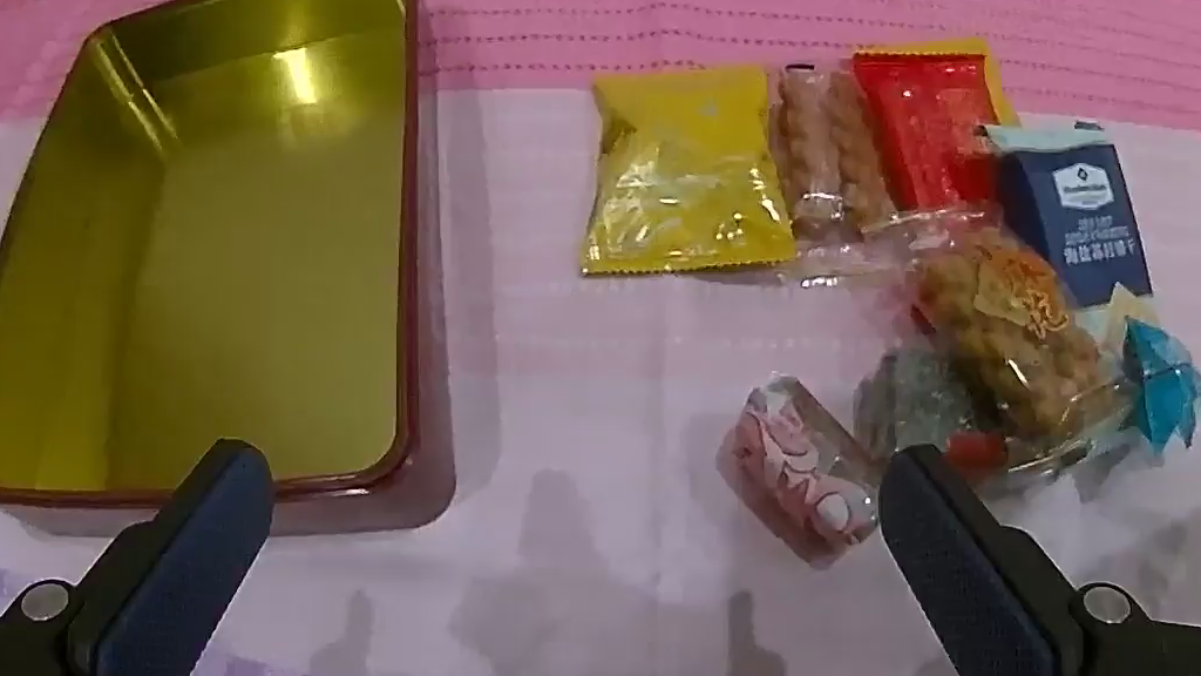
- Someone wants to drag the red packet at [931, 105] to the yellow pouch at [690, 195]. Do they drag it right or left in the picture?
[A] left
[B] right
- [A] left
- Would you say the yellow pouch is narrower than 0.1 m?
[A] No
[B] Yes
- [B] Yes
